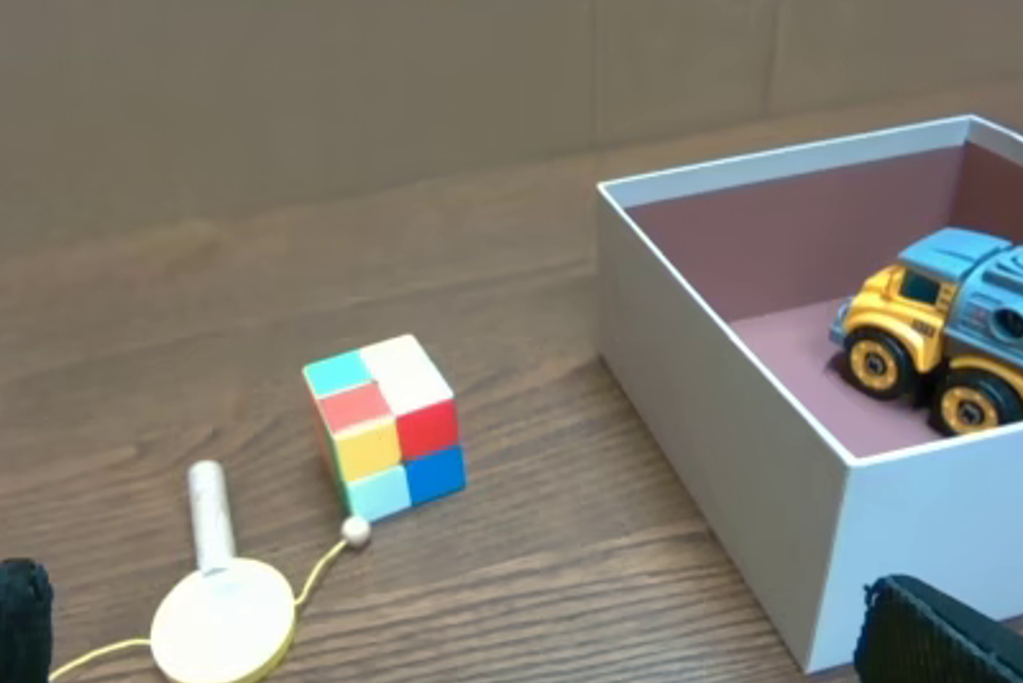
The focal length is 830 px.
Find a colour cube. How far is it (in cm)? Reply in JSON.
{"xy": [382, 392], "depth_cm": 32.6}
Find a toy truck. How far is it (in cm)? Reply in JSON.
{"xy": [996, 323], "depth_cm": 31.6}
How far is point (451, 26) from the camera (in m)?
0.57
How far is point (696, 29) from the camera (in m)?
0.61
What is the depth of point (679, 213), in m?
0.39
